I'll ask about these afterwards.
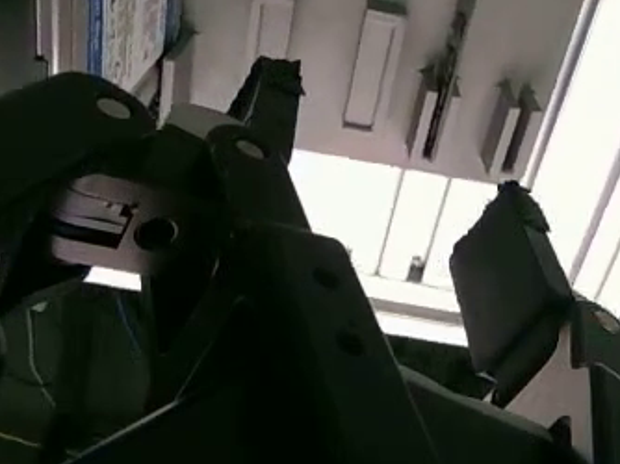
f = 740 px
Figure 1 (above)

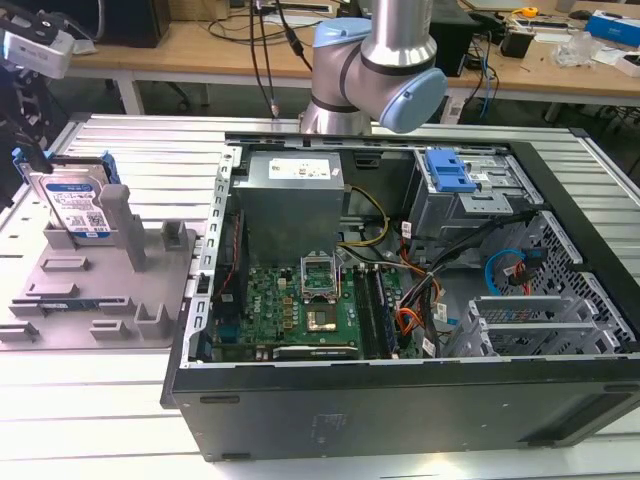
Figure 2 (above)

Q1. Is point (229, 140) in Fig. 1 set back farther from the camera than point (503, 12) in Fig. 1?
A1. nope

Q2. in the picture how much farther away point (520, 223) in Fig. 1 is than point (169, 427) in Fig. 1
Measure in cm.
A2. 6.5cm

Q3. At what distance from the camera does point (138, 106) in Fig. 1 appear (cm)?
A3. 10.8cm

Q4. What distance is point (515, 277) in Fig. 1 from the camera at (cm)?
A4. 13.2cm

